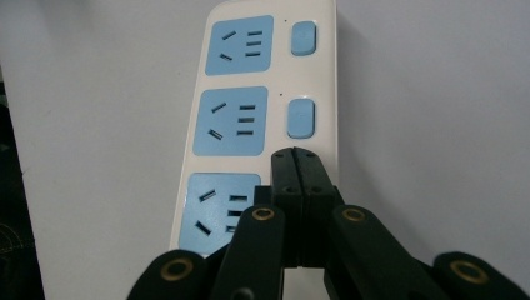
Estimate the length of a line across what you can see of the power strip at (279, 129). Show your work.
Actual size ≈ 7.0 cm
Endpoints: (191, 115), (337, 138)
Size in the image = √((337 − 191)² + (138 − 115)²) = 148 px
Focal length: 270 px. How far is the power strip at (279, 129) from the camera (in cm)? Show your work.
Depth = focal length × actual size ÷ size in the image = 270 × 7.0 ÷ 148 = 12.8 cm
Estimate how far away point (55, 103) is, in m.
0.205
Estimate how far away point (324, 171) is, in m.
0.081
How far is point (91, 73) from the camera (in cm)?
20.5
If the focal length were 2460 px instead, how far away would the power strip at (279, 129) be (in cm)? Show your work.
Depth = focal length × actual size ÷ size in the image = 2460 × 7.0 ÷ 148 = 116.4 cm
